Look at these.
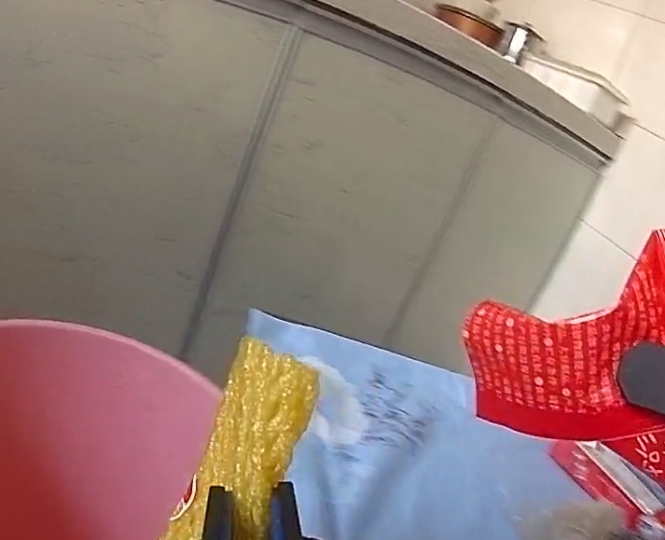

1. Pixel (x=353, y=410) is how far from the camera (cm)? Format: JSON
{"value_cm": 37.6}
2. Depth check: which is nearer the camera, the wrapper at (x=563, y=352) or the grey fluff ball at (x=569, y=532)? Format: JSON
{"value": "wrapper"}
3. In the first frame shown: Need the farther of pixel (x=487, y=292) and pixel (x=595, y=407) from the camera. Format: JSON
{"value": "pixel (x=487, y=292)"}
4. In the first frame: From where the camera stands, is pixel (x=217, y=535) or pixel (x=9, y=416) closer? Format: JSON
{"value": "pixel (x=217, y=535)"}
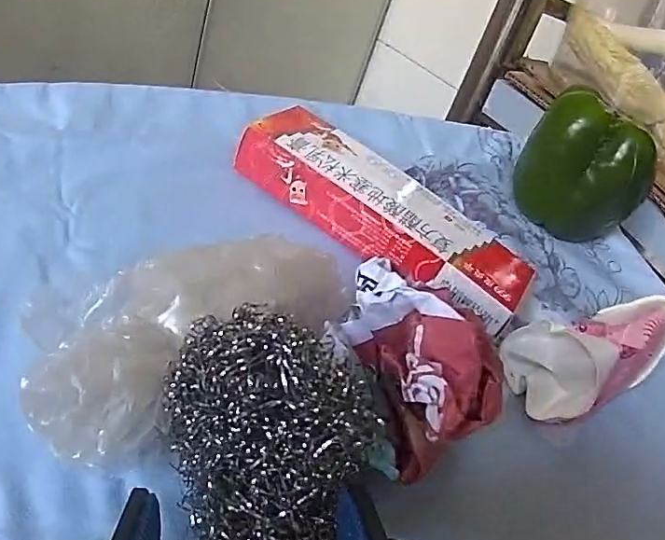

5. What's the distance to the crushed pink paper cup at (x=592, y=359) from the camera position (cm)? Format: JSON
{"value_cm": 18.5}
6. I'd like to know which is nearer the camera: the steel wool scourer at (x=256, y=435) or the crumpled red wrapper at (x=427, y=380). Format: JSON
{"value": "steel wool scourer"}
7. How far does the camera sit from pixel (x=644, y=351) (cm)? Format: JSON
{"value_cm": 20.5}
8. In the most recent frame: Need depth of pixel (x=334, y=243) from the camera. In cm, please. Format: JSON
{"value_cm": 24.8}
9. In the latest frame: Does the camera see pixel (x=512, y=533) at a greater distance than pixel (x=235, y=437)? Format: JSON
{"value": true}
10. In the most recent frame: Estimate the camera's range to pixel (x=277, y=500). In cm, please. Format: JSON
{"value_cm": 10.8}
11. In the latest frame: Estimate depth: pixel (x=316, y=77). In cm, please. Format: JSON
{"value_cm": 102.1}
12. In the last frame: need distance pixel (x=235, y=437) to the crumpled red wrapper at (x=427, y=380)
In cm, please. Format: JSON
{"value_cm": 4.8}
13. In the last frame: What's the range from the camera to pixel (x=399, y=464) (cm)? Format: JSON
{"value_cm": 14.8}
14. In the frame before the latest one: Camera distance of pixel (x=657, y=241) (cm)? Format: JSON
{"value_cm": 16.3}
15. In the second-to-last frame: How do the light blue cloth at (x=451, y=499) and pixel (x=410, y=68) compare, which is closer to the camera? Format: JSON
{"value": "light blue cloth at (x=451, y=499)"}
